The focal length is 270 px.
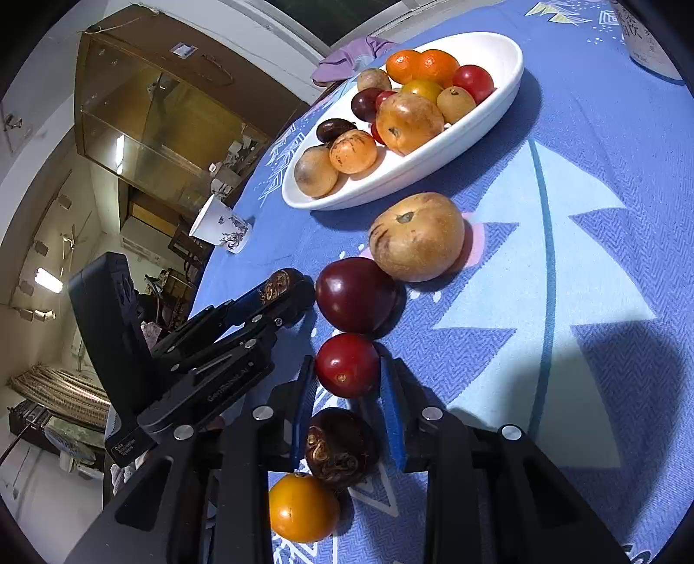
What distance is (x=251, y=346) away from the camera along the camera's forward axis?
0.126 meters

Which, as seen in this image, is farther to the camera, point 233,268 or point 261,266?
point 233,268

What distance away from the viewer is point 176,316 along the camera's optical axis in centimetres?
302.5

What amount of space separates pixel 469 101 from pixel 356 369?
6.71 inches

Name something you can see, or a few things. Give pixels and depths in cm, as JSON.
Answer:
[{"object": "small red tomato", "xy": [347, 365], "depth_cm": 11.2}, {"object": "yellow tomato", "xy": [304, 508], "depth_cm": 8.9}]

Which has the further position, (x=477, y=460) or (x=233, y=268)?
(x=233, y=268)

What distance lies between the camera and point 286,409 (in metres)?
0.081

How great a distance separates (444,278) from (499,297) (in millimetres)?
30

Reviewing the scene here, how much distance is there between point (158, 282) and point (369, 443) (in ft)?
14.113

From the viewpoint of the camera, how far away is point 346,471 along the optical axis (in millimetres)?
98

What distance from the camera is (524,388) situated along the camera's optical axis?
0.080 m

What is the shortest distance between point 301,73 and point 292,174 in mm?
1314

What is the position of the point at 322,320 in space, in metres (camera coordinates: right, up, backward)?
(-0.017, -0.016, -0.177)

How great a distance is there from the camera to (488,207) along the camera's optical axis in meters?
0.120

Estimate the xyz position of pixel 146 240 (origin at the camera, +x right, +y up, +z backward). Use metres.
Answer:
(-3.416, 0.941, -3.502)

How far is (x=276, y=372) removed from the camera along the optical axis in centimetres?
19.2

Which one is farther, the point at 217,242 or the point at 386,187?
the point at 217,242

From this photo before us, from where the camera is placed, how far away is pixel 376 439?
0.364 feet
